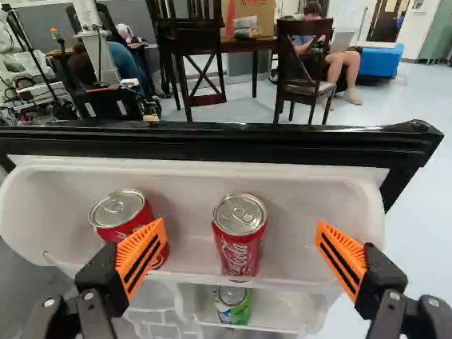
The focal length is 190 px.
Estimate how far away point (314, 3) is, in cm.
237.8
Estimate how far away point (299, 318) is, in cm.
32.4
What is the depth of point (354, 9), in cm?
535.1
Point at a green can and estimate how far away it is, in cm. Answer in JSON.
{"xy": [233, 309], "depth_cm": 28.7}
